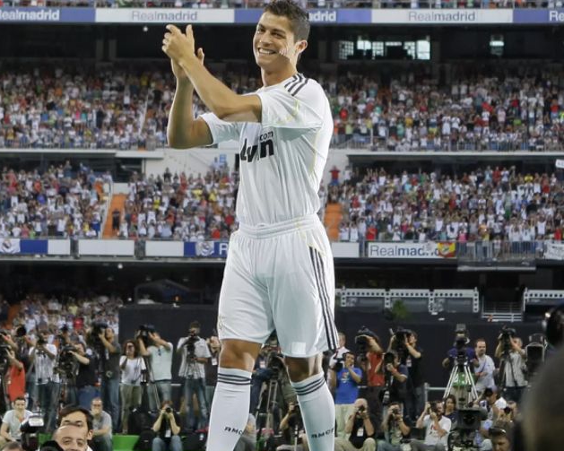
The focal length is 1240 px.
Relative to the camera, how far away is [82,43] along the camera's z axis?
4148cm

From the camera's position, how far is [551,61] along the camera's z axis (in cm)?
4058

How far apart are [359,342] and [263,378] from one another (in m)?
1.98

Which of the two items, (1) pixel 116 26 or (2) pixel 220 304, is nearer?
(2) pixel 220 304

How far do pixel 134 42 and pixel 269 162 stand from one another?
36.7 m

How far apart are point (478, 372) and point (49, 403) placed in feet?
22.1

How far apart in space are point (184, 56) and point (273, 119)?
515 millimetres

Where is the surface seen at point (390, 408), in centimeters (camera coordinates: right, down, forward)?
(144, 243, 1651)

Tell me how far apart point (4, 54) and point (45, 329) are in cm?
1169

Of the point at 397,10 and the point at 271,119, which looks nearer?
the point at 271,119

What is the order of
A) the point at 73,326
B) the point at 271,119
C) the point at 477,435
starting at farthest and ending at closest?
1. the point at 73,326
2. the point at 477,435
3. the point at 271,119

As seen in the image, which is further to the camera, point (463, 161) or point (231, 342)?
point (463, 161)

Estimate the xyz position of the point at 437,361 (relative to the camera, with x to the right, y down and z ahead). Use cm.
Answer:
(294, 258, 2357)

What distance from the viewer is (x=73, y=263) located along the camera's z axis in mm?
38978

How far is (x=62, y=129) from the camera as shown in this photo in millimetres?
39925

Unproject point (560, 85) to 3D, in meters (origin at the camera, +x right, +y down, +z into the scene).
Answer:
(9.00, -4.51, 40.12)

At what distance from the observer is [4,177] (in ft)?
128

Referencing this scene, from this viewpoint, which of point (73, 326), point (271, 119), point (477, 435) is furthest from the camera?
point (73, 326)

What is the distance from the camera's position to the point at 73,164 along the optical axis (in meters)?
40.2

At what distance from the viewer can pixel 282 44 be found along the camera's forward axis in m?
5.73

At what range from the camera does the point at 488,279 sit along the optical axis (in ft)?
123

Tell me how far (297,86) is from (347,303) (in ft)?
80.9

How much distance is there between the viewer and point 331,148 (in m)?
39.1
